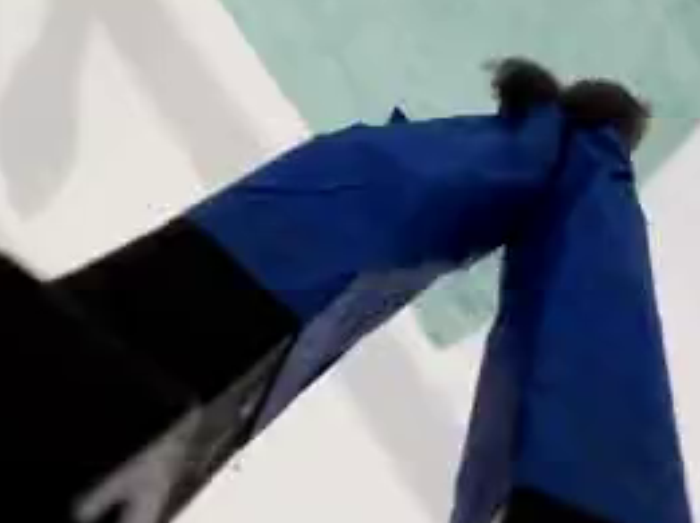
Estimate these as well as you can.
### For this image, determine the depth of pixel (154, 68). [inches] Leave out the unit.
15

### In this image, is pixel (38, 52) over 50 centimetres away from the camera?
No

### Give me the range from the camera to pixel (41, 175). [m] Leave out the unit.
0.42

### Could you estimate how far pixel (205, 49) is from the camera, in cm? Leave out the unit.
36

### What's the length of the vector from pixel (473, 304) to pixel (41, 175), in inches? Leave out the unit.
7

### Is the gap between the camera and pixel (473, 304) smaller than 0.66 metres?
Yes

